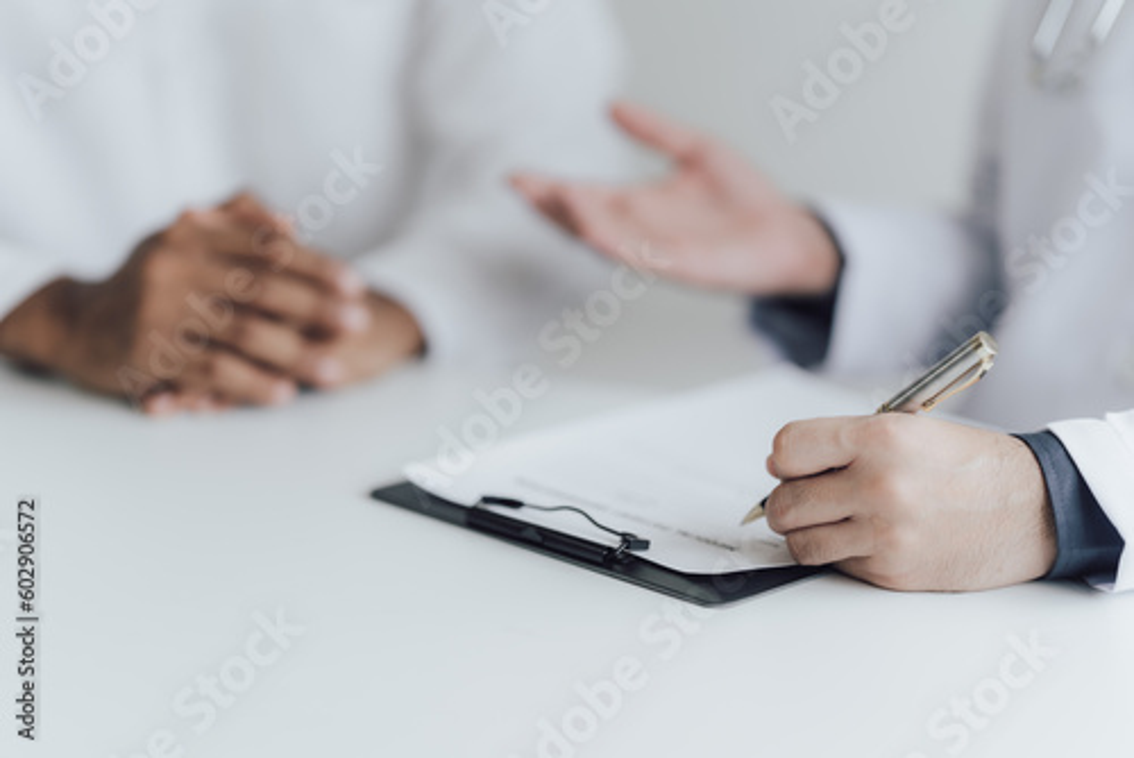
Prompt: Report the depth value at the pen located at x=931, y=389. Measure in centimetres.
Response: 79.6 centimetres

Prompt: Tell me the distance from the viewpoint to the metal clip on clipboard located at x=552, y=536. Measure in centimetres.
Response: 83.9 centimetres

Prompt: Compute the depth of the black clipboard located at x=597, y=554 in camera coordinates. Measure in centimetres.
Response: 82.1 centimetres

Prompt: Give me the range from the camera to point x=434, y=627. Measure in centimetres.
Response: 76.9 centimetres

